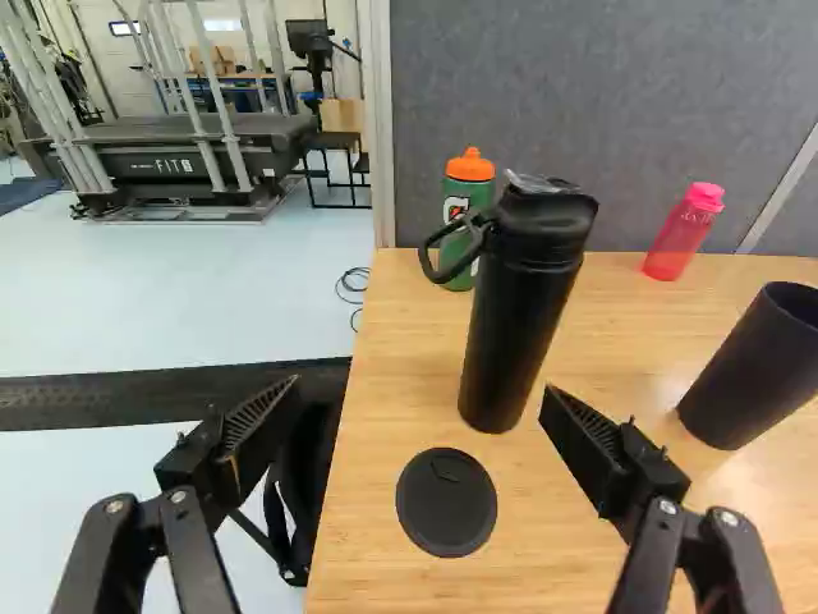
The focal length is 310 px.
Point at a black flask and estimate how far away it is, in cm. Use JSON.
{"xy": [529, 237], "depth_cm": 19.0}
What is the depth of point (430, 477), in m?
0.29
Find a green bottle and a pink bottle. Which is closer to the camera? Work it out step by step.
Green bottle: at (469, 173), depth ≈ 41.4 cm
Pink bottle: at (688, 223), depth ≈ 51.4 cm
Comparison: 41.4 < 51.4
Closer: green bottle
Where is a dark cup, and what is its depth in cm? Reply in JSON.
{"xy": [759, 376], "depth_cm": 26.4}
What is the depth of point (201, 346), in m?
1.35
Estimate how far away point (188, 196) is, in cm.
230.2
